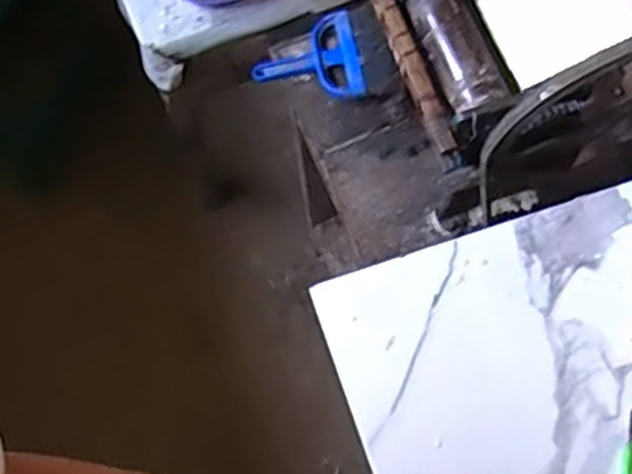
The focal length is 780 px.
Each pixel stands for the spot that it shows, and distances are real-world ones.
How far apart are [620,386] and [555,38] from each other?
386mm

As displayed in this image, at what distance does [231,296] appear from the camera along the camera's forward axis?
1.60 m

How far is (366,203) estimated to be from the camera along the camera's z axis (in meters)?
0.96

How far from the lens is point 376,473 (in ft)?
2.05

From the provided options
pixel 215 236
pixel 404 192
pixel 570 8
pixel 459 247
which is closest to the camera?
pixel 459 247

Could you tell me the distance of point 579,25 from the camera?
82.2cm

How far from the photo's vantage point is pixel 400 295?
2.231ft

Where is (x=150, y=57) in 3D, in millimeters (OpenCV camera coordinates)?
(-235, -256, 1093)

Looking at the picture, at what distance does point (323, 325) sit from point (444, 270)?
0.12m

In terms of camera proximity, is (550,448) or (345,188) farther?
(345,188)

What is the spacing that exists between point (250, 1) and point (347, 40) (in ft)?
0.54

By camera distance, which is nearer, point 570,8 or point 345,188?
point 570,8

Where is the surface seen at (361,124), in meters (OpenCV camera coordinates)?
(0.058, -0.146, 1.000)

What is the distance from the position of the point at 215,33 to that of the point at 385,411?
2.192 ft

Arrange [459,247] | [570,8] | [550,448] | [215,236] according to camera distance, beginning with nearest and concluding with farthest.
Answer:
[550,448] → [459,247] → [570,8] → [215,236]

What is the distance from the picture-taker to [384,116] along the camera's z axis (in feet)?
3.27

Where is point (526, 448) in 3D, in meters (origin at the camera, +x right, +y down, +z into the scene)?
(0.167, 0.167, 0.626)

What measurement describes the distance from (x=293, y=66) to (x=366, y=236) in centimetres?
26.1

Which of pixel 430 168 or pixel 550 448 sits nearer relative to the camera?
pixel 550 448

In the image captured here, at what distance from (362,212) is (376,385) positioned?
0.34 meters

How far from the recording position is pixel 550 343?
65.9 centimetres

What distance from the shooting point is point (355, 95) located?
1009 millimetres

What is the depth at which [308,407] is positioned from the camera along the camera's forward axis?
152.6 cm
